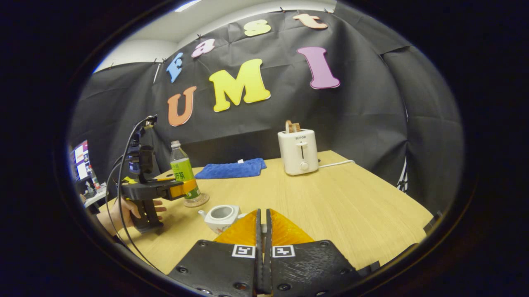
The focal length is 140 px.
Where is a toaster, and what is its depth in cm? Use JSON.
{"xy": [298, 149], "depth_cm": 45.0}
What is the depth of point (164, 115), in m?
0.866
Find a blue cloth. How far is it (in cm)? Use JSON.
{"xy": [232, 170], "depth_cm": 63.0}
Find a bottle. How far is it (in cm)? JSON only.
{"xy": [180, 164], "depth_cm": 31.9}
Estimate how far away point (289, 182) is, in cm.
44.4
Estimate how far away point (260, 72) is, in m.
0.602
